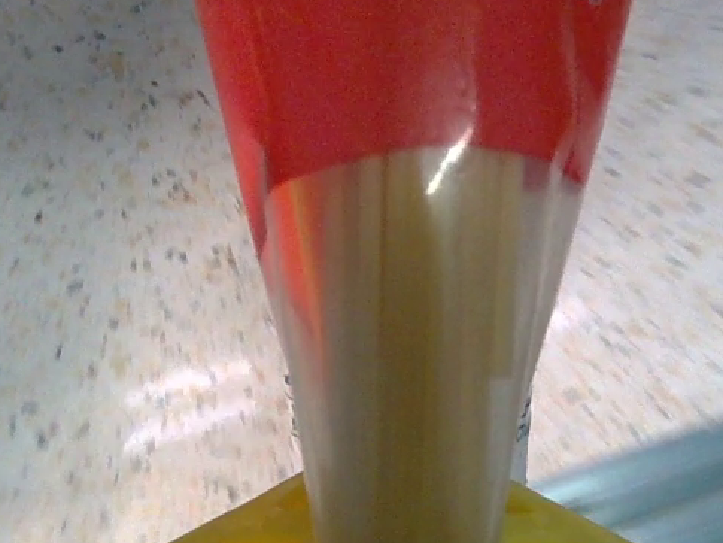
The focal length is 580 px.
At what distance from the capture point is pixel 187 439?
0.582 feet

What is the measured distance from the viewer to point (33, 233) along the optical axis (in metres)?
0.16

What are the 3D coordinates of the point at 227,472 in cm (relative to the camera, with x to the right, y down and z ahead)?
(-4.2, 6.3, 18.3)

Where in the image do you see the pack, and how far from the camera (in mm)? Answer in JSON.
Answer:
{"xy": [428, 76], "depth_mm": 51}

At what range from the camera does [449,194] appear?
0.05 meters

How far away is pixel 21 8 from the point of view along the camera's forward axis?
0.14 m

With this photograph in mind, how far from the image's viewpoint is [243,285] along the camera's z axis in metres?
0.17

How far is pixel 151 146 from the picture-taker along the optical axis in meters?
0.16

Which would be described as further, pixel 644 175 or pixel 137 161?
pixel 644 175

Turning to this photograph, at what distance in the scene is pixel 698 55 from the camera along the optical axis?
0.18 m

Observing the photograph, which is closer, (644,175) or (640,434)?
(644,175)

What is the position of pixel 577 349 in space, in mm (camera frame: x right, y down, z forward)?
(75, 27, 196)

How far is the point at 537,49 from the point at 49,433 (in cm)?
17.1

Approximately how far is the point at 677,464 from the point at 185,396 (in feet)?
0.61

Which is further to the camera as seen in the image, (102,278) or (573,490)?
(573,490)

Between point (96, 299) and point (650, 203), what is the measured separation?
0.567 feet

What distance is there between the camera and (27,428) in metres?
0.17

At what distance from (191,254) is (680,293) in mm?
164
